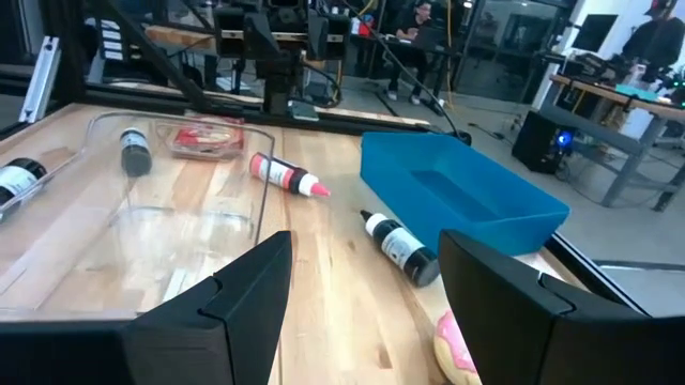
Suppose the picture were reflected as in a mirror. Where would the gripper sit relative to the donut, left or right? Return JSON. Answer: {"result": "right"}
Reading the camera's view from left to right, is the gripper reached before the donut? Return JSON. Answer: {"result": "yes"}
